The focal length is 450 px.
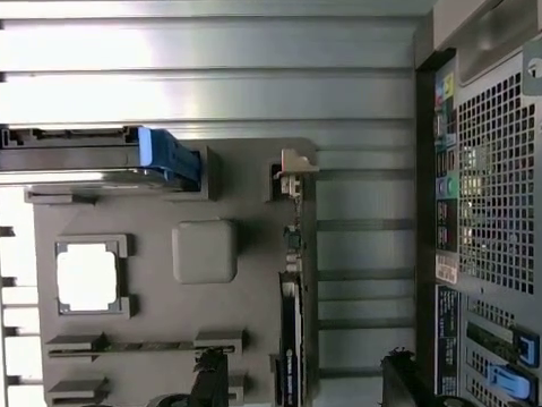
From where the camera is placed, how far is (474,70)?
0.905 feet

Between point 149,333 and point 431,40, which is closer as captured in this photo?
point 431,40

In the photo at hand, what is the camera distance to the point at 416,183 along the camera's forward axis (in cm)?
33.6

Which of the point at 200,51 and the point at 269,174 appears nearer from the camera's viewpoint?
the point at 269,174

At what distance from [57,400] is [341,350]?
0.220m

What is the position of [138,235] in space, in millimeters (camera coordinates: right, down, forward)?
(-102, 25, 346)

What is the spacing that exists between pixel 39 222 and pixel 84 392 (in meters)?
0.133

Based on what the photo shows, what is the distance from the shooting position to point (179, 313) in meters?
0.345

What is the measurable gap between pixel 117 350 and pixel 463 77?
30.8cm

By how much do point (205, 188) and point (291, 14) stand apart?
15.6cm

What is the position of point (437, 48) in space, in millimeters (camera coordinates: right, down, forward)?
(109, -102, 296)

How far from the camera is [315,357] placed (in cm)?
34.8

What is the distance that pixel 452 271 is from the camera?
0.305 meters

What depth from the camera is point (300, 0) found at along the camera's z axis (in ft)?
1.162

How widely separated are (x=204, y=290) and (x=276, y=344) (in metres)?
0.071

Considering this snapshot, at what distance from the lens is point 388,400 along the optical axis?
139 mm

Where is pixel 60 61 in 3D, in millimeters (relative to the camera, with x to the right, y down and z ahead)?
(-164, -110, 357)

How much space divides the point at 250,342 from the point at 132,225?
130mm

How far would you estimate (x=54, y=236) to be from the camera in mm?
345

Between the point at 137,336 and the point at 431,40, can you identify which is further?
the point at 137,336

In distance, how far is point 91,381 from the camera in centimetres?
33.9
